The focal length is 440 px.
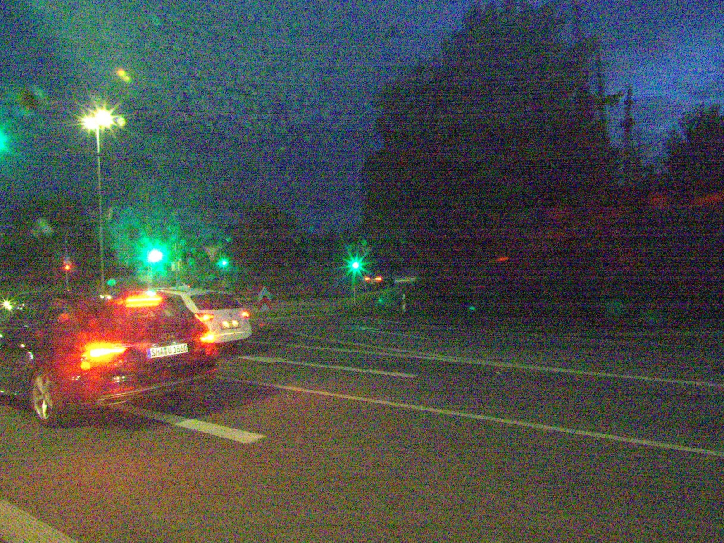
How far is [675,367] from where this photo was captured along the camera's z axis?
799 cm

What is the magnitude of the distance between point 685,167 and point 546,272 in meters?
7.83

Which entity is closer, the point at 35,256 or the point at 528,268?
the point at 528,268

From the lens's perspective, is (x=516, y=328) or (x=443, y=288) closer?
(x=516, y=328)

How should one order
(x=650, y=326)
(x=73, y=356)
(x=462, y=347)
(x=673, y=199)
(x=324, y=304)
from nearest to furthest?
(x=73, y=356) < (x=462, y=347) < (x=650, y=326) < (x=673, y=199) < (x=324, y=304)

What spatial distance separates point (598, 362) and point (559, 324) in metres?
8.16

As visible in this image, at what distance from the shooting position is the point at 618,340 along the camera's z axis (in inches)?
463

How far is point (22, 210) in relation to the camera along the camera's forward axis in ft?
162

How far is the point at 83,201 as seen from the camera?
53.7 metres

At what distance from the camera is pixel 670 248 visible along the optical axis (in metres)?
15.3

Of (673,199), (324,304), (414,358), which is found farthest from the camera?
(324,304)

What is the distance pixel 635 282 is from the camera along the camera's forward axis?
1540 cm

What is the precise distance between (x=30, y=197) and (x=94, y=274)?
33.0 ft

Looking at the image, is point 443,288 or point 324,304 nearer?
point 443,288

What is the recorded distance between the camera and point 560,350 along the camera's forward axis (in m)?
10.2

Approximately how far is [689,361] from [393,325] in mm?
9322

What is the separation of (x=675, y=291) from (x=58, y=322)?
55.6 ft

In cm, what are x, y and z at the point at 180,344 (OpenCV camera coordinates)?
(-208, 81, 510)

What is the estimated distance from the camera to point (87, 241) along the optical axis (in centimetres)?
5339

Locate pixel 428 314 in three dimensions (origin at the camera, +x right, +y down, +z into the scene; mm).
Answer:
(2795, 1722, 18590)

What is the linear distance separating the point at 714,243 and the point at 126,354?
17820 mm

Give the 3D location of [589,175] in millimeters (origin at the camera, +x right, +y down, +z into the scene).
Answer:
(9044, -3672, 17631)

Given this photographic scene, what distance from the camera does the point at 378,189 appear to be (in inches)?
1109
